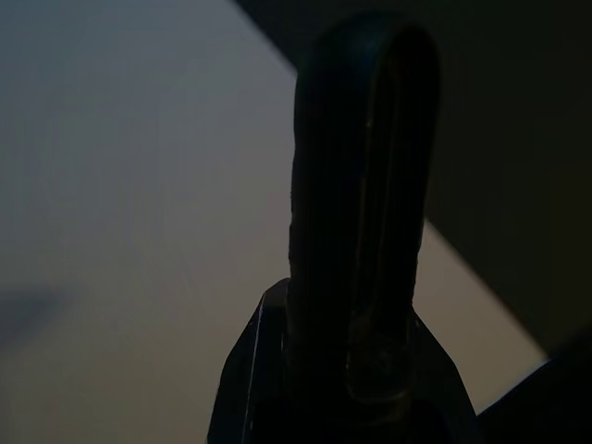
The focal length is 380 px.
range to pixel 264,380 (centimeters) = 7
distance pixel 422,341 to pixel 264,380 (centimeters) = 3
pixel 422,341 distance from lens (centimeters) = 7
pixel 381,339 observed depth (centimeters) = 6
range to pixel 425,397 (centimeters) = 7
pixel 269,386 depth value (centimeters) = 7
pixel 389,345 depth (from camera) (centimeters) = 7
